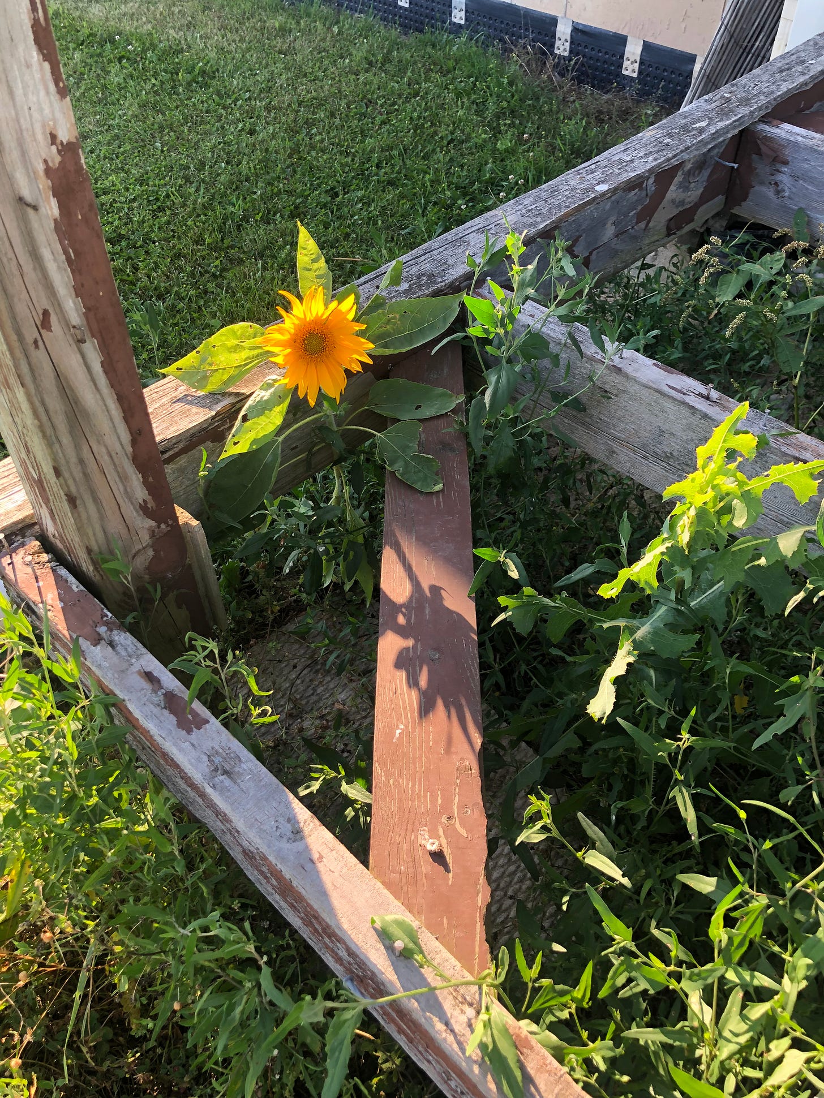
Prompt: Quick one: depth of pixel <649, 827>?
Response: I'd estimate 41.2 inches.

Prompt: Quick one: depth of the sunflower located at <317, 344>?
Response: I'd estimate 43.2 inches.

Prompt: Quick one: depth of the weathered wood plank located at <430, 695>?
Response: I'd estimate 39.8 inches.

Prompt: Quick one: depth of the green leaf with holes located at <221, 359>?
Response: I'd estimate 44.8 inches.

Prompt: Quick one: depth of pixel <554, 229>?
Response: I'd estimate 53.5 inches.

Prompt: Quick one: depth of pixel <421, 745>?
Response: I'd estimate 38.8 inches.

